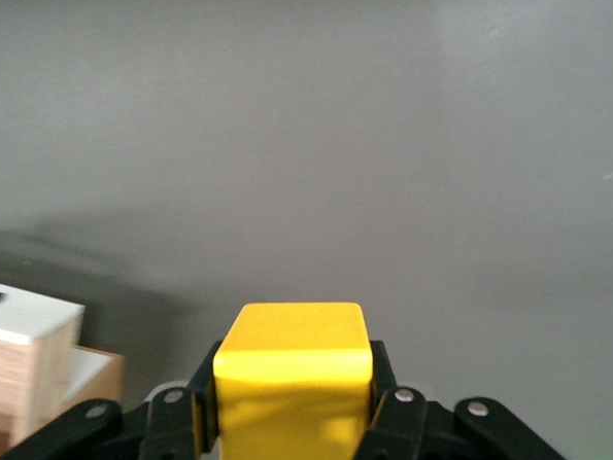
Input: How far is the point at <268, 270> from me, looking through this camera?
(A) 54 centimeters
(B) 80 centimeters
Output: A
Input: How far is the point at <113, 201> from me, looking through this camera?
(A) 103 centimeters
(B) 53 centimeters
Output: B
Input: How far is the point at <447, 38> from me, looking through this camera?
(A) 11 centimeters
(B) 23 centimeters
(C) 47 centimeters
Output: C
